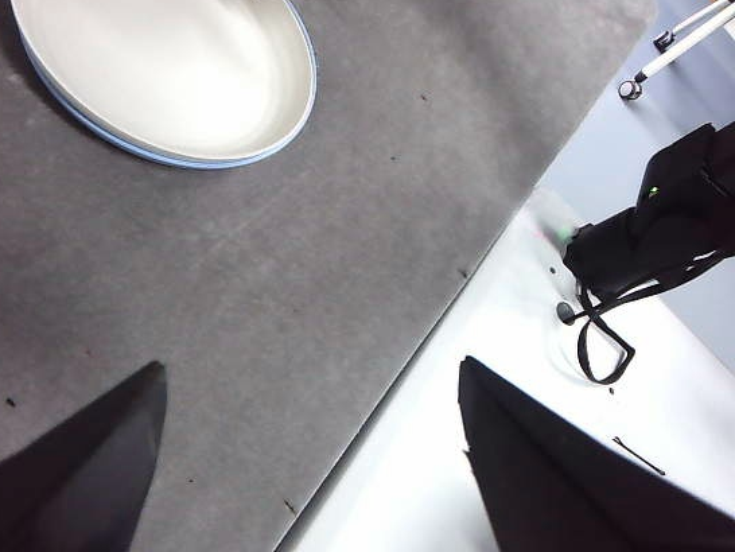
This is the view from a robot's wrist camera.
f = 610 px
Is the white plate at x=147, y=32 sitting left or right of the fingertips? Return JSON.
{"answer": "left"}
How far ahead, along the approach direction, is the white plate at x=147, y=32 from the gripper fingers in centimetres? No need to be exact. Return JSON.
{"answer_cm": 33}
